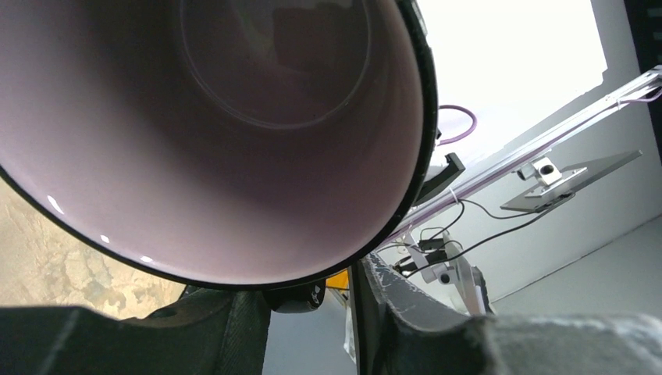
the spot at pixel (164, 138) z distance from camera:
10.7 centimeters.
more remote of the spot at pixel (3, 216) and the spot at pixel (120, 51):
The spot at pixel (3, 216).
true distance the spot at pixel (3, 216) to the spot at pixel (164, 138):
33.9 centimeters.
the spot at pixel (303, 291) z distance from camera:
11.0 centimeters.
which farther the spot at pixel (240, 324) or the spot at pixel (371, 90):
The spot at pixel (371, 90).
